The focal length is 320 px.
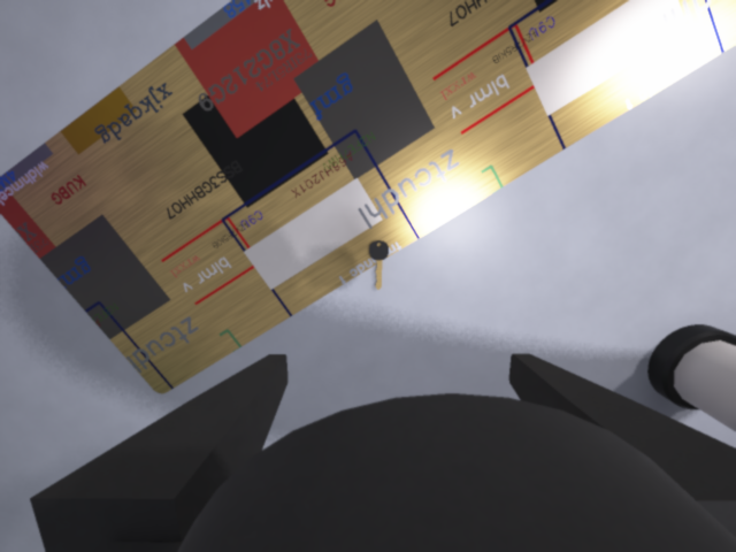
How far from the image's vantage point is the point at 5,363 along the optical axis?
344 mm

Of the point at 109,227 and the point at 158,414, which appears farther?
the point at 158,414

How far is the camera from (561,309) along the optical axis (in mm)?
337

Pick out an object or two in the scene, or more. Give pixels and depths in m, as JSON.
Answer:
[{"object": "key", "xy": [378, 257], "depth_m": 0.318}]

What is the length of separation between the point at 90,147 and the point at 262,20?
0.193m

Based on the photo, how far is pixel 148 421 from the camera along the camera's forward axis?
1.185ft

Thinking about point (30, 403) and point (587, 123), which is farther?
point (30, 403)

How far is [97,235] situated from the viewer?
31.4 centimetres

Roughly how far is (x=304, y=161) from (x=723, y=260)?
1.402 feet

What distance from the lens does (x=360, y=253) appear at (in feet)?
1.052

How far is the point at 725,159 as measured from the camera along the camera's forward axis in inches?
12.00

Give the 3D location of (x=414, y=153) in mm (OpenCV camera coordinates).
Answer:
(43, -113, 300)

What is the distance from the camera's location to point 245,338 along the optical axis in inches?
13.37

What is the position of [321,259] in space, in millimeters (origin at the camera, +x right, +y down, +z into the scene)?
(-46, -16, 322)

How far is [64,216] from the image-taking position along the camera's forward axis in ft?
1.016

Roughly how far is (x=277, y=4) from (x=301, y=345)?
1.015 ft

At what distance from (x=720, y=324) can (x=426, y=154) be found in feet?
1.180

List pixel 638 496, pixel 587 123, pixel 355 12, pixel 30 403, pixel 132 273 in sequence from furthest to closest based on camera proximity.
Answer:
1. pixel 30 403
2. pixel 132 273
3. pixel 587 123
4. pixel 355 12
5. pixel 638 496
